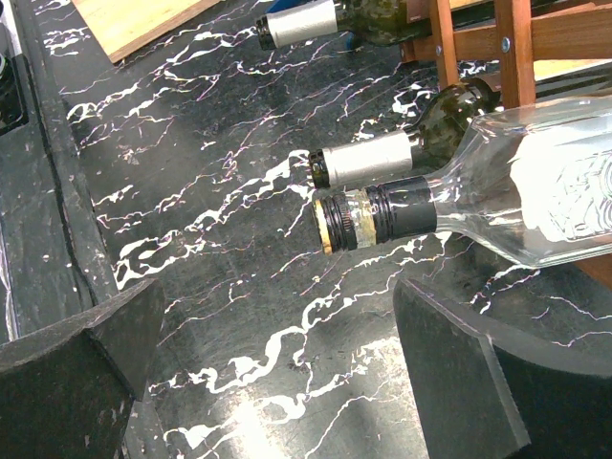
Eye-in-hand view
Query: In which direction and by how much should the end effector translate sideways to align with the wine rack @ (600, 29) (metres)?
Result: 0.131 right
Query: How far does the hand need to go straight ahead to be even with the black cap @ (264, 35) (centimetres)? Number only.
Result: 27.9
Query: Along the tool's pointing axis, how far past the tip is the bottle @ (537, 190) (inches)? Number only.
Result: 1.6
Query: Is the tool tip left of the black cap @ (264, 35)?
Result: nope
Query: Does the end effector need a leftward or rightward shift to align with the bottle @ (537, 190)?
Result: right
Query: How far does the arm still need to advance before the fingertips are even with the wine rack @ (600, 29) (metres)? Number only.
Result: 0.087
